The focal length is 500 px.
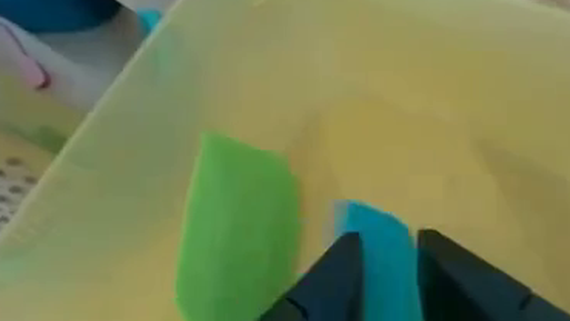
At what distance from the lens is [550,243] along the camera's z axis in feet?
0.43

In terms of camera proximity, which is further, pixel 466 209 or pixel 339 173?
pixel 339 173

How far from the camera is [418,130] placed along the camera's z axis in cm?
16.1

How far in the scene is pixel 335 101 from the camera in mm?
179

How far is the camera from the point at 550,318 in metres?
0.06

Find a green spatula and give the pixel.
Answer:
[239,236]

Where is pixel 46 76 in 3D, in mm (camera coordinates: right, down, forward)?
(-85, -30, 190)

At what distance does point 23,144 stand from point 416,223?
5.45 inches

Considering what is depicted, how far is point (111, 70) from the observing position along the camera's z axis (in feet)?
0.70

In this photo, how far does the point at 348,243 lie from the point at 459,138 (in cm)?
7.5

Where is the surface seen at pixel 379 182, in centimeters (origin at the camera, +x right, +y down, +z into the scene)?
(3.1, 0.7, 16.1)

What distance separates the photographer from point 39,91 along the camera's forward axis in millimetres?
186

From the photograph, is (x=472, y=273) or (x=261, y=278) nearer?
(x=472, y=273)

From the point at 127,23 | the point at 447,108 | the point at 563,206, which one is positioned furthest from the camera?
the point at 127,23

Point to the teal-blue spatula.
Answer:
(379, 295)

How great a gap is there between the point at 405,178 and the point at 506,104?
3.9cm

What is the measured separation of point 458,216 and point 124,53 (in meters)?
0.16

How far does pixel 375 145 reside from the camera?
16.6cm

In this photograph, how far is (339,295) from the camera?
74mm
